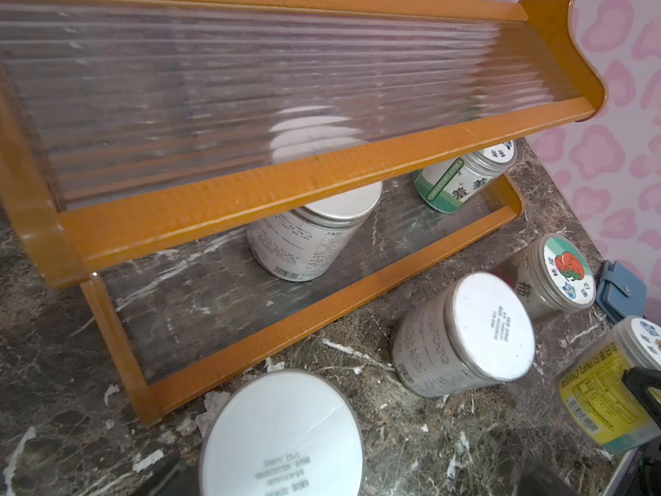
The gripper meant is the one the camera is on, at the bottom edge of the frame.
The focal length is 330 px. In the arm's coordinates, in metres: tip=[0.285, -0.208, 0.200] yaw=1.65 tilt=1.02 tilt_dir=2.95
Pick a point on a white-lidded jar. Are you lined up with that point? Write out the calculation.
White-lidded jar: at (462, 346)
Spot straight below the gripper: (284, 476)
Error right in the picture ≈ 0.127 m
Error up in the picture ≈ 0.080 m
Picture right, in the arm's axes = (cos(yaw), sin(yaw)) = (cos(1.65), sin(1.65)) = (-0.079, 0.997)
Picture up, in the arm's axes = (-sin(yaw), cos(yaw)) = (-0.997, -0.079)
Move = error right × picture right + error up × picture up = 0.127 × (-0.079, 0.997) + 0.080 × (-0.997, -0.079) = (-0.090, 0.120) m
New position = tip + move = (0.285, -0.208) + (-0.090, 0.120) = (0.195, -0.088) m
Distance to move = √((-0.090)² + 0.120²) = 0.150 m
Lined up (within 0.02 m)? 0.150 ≥ 0.02, so no
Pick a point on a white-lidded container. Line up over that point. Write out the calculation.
White-lidded container: at (283, 456)
Spot straight below the gripper: (284, 476)
Error right in the picture ≈ -0.001 m
Error up in the picture ≈ 0.009 m
Picture right, in the arm's axes = (cos(yaw), sin(yaw)) = (cos(1.65), sin(1.65)) = (-0.079, 0.997)
Picture up, in the arm's axes = (-sin(yaw), cos(yaw)) = (-0.997, -0.079)
Move = error right × picture right + error up × picture up = -0.001 × (-0.079, 0.997) + 0.009 × (-0.997, -0.079) = (-0.009, -0.002) m
New position = tip + move = (0.285, -0.208) + (-0.009, -0.002) = (0.276, -0.210) m
Distance to move = √((-0.009)² + (-0.002)²) = 0.009 m
Lined up already (within 0.02 m)? 0.009 < 0.02, so yes
